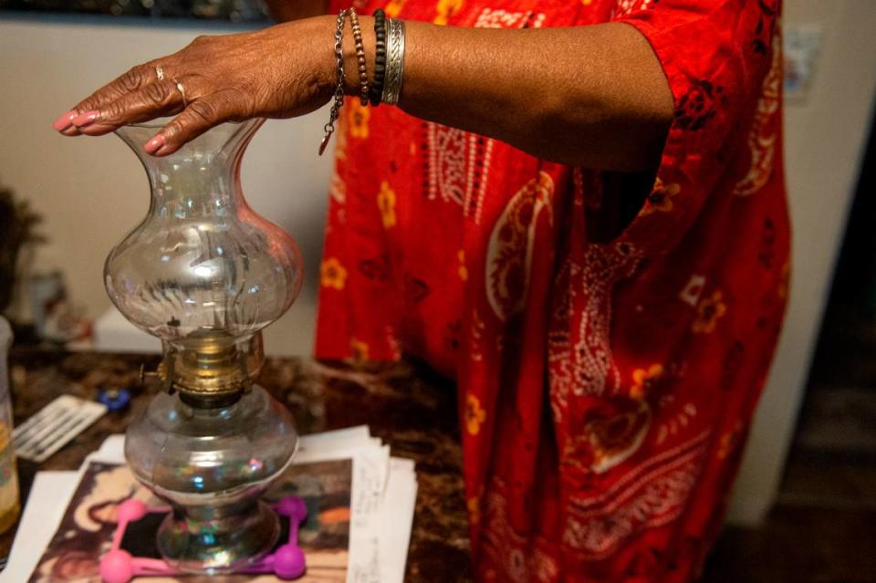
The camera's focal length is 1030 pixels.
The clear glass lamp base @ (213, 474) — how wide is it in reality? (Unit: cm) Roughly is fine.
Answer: 12
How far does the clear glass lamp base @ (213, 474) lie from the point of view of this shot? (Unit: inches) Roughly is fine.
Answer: 28
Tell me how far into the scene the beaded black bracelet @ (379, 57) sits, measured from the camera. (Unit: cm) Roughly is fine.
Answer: 67
